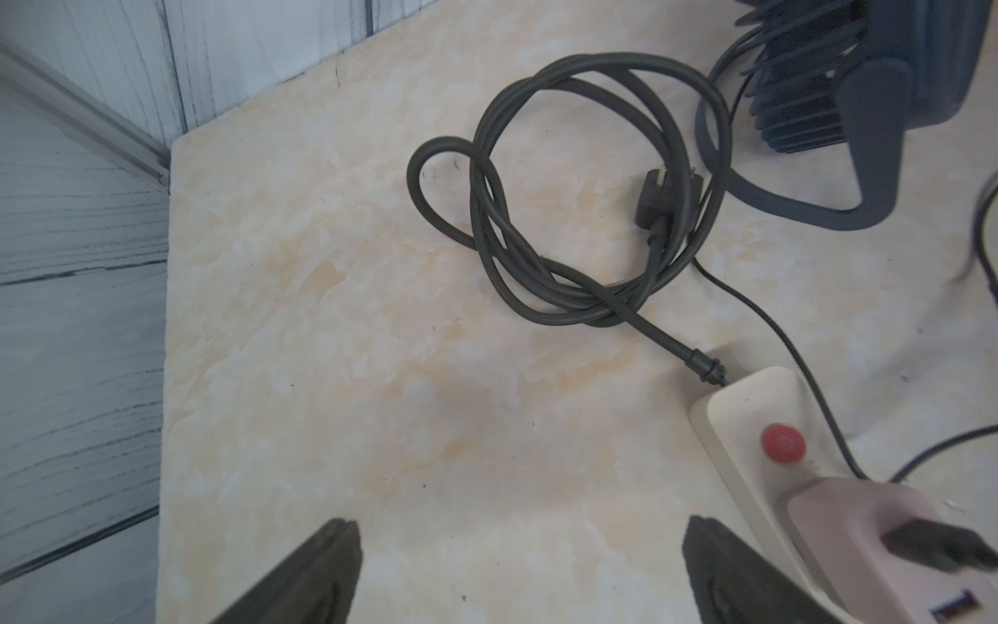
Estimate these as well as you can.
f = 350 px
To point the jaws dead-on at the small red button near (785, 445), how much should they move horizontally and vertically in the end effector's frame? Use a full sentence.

In the tool frame, pointing the fingers straight at the small red button near (785, 445) calls for a shift of 12.2 centimetres to the right and 2.5 centimetres down.

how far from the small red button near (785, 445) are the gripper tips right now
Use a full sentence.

The gap from the gripper tips to the small red button near (785, 445) is around 13.6 centimetres.

